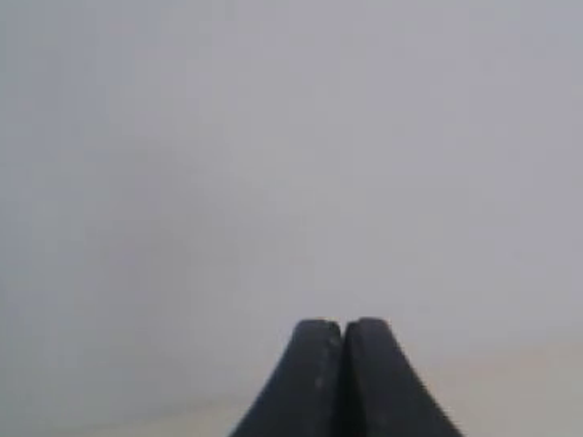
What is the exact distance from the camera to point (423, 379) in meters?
0.697

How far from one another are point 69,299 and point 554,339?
0.421 metres

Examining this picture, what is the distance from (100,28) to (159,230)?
0.174 metres

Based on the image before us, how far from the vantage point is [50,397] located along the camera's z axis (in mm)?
742

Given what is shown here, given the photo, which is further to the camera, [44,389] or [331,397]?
[44,389]

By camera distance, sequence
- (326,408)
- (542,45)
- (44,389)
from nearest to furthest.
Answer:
(326,408) → (542,45) → (44,389)

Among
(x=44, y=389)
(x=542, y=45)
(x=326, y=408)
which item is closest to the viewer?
(x=326, y=408)

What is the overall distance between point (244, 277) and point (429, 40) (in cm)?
25.4

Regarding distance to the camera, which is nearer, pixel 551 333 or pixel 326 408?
pixel 326 408

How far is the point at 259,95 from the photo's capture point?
0.640 metres

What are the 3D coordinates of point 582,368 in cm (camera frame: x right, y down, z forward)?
(24.1, 12.4, 65.8)

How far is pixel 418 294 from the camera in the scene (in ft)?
2.245

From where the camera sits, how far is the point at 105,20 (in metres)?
0.627

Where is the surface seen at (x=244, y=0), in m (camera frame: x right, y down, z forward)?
(-0.037, -0.171, 0.614)

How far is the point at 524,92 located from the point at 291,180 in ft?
0.667

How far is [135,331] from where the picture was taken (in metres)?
0.715

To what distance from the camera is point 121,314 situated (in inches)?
27.95

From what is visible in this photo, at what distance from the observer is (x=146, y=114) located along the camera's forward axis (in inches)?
25.60

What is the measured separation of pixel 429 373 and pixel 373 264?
4.43 inches

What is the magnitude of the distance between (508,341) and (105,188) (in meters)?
0.369

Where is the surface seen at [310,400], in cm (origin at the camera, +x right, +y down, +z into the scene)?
(0.2, 2.1, 9.3)

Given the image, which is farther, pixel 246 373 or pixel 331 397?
pixel 246 373

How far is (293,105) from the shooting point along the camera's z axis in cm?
64.0
